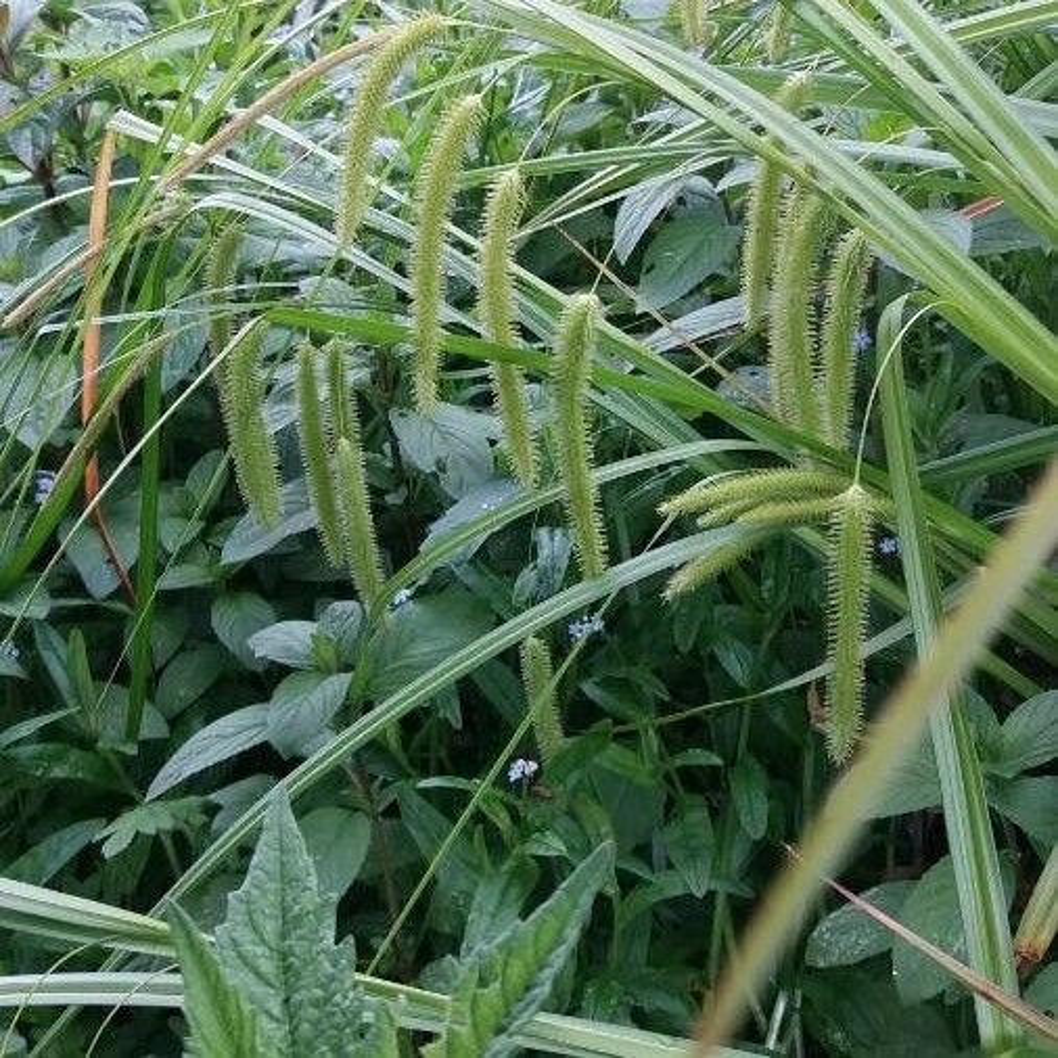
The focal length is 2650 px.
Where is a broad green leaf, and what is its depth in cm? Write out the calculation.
Location: (212, 747)
Edge pixels: (147, 789), (268, 709)
Span in pixels = sqrt((268 - 147)^2 + (789 - 709)^2) = 145 px
Real span ≈ 3.5 cm
Depth = focal length * real span / span in pixels = 2650 * 3.5 / 145 = 64.0 cm
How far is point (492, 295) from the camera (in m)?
0.575
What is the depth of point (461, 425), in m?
0.692
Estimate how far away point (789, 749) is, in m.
0.671
